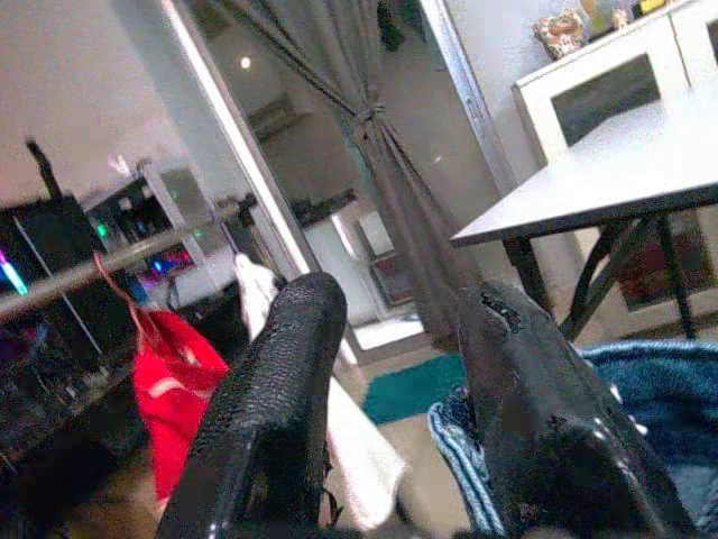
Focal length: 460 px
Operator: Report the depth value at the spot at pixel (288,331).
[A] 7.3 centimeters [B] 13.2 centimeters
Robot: A
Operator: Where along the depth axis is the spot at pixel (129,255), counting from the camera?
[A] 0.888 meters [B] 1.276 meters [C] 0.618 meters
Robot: C
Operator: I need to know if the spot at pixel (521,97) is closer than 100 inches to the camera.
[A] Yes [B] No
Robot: A
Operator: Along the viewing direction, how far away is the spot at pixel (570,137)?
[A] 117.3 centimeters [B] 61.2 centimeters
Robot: A
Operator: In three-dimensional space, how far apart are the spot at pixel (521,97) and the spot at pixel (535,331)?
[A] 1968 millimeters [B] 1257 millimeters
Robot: B
